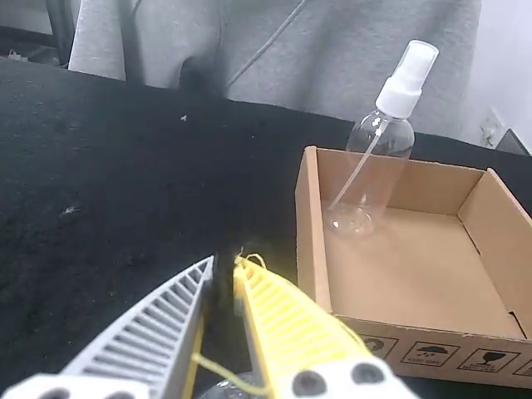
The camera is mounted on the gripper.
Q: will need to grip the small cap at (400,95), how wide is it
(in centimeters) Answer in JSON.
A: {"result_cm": 1.9}
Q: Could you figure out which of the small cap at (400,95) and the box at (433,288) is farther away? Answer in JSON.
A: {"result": "box"}
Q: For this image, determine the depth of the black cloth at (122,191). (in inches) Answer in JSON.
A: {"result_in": 12.8}
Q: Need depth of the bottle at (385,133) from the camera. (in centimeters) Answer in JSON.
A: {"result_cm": 25.3}
